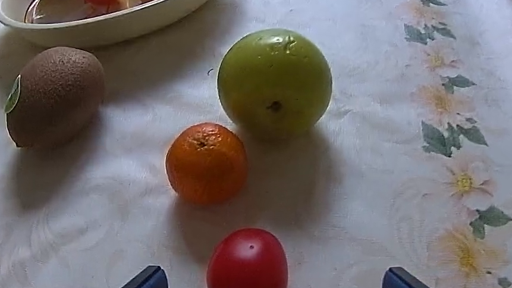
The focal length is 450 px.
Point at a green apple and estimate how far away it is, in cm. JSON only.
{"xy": [275, 93], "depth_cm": 18.9}
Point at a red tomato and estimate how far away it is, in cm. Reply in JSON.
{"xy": [246, 271], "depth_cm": 12.8}
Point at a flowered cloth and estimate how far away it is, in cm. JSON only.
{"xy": [385, 184], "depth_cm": 19.8}
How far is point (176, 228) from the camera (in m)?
0.186
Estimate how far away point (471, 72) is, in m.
0.247
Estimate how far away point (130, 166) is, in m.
0.208
